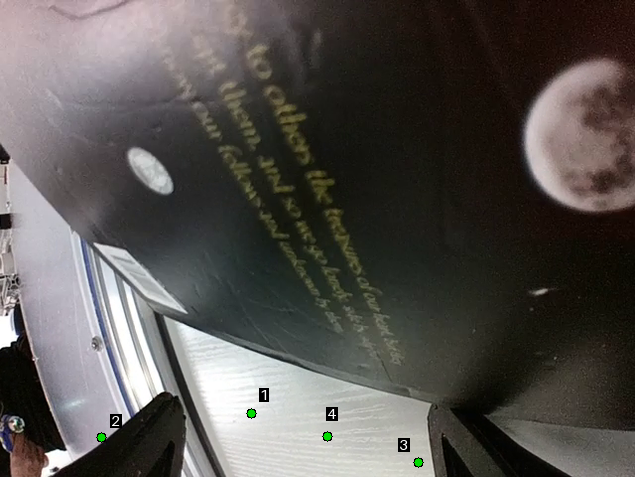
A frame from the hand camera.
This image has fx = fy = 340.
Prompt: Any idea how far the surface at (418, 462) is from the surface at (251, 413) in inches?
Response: I'd say 3.1 in.

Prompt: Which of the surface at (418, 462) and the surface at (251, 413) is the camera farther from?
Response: That's the surface at (251, 413).

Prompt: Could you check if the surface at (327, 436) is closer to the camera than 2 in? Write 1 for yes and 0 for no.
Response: 0

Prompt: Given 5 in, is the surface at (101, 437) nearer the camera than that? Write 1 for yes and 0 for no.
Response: 0

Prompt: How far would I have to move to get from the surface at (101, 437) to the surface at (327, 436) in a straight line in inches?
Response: It's about 11.5 in.

